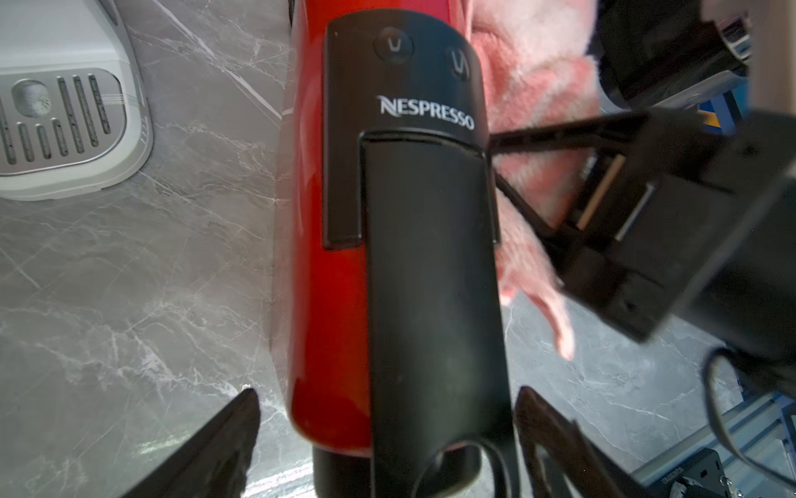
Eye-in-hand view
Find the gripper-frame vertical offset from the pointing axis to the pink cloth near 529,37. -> Up 4.3 in.
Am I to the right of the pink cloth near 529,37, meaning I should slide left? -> No.
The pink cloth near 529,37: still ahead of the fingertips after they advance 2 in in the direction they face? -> Yes.
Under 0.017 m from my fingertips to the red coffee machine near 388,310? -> No.
